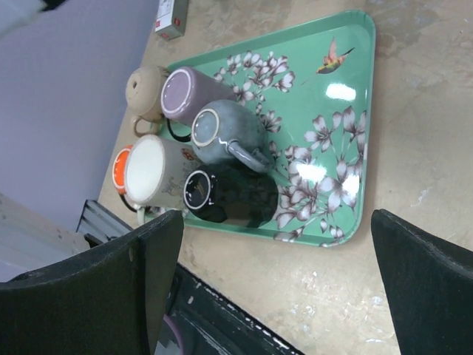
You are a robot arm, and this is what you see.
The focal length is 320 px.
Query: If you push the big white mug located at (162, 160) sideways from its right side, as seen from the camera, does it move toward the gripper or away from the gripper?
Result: away from the gripper
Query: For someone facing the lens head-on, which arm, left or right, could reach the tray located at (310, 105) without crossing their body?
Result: left
